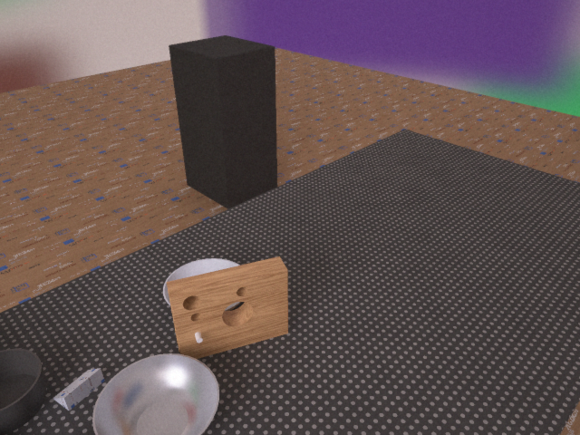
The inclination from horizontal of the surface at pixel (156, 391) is 36°.
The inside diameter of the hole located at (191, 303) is 0.029 m.
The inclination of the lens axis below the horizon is 32°.
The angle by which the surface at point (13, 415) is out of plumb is 6°.
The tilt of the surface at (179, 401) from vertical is 81°.
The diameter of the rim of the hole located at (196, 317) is 0.018 m.
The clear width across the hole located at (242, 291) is 0.020 m.
